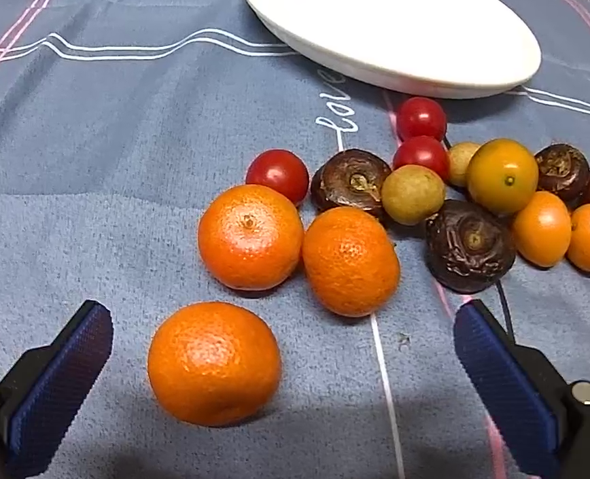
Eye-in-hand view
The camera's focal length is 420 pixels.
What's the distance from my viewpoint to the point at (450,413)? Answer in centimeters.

15.3cm

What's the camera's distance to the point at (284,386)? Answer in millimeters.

156mm

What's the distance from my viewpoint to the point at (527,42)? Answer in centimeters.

29.1cm

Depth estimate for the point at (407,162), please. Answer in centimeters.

20.6cm

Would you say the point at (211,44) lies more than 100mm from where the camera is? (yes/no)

yes

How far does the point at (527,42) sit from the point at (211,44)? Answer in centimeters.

26.5cm

